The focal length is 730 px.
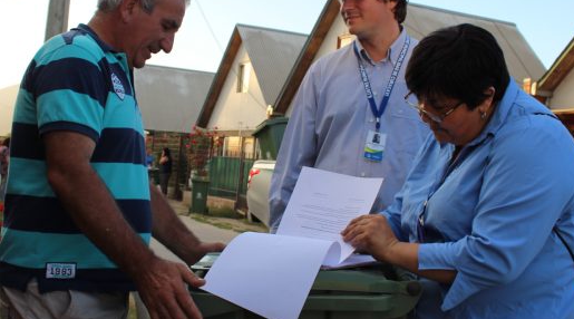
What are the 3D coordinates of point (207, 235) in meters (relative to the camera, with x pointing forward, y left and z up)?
(13.87, 1.51, -1.45)

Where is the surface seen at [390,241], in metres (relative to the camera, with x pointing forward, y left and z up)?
(2.15, -0.30, -0.24)

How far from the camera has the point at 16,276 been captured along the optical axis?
6.82 ft

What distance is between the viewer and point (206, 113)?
91.9 ft

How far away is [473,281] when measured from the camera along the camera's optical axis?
1.96m

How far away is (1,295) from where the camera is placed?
2169mm

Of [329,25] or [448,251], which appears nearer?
[448,251]

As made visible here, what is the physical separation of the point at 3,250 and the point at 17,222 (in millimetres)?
104

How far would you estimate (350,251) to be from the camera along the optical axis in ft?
7.21

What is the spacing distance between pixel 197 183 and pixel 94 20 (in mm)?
16846

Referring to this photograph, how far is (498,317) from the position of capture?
6.64 feet

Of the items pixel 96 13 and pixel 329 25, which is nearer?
pixel 96 13

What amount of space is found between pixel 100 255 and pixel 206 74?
131 ft

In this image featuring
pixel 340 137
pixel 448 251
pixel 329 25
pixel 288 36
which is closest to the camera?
pixel 448 251

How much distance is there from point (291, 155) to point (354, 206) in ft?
2.50

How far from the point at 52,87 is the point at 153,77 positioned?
3748 centimetres

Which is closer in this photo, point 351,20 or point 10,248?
point 10,248

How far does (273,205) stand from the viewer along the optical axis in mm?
2947

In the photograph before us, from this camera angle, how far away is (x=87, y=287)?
2087 millimetres

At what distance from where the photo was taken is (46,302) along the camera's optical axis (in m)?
2.07

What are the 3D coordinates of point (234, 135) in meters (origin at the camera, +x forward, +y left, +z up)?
(25.63, 1.85, 0.85)

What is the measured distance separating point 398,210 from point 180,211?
57.6 feet

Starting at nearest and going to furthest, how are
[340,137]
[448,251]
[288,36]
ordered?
[448,251], [340,137], [288,36]
